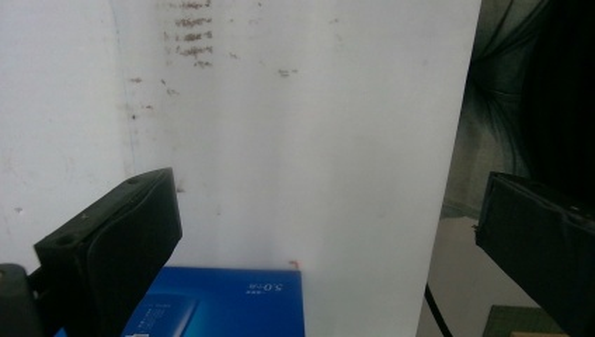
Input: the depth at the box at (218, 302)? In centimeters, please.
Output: 26.5 cm.
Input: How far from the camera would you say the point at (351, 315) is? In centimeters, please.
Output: 33.9 cm.
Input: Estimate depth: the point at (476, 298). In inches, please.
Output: 46.0 in.
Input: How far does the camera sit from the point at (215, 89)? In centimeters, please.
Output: 26.3 cm.
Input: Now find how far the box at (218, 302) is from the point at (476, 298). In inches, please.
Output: 48.9 in.
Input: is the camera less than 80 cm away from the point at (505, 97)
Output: Yes.
